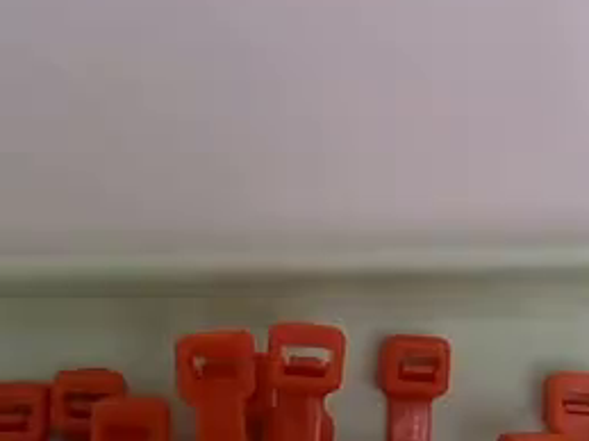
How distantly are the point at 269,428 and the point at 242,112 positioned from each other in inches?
1.90

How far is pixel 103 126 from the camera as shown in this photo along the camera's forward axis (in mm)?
132

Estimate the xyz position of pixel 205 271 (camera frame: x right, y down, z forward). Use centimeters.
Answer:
(-1.2, 0.7, 11.8)

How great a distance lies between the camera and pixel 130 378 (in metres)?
0.119

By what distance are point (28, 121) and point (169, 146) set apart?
0.068 feet

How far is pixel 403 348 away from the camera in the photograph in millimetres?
122

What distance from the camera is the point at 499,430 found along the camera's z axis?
0.124m

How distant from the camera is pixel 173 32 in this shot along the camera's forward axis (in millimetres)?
136

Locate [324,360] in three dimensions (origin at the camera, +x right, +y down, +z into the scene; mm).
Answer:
(4, 18, 113)

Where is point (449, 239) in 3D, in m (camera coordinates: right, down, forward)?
(0.023, 0.003, 0.134)

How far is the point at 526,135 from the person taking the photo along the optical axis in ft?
0.455

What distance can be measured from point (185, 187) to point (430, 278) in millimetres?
38

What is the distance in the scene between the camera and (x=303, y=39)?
138 millimetres

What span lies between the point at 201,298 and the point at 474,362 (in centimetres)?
4.0

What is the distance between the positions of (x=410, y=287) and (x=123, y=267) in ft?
0.131

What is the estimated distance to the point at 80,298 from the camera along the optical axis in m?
0.120

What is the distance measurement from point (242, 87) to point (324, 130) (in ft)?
0.046

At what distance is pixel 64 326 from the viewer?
12.0 centimetres
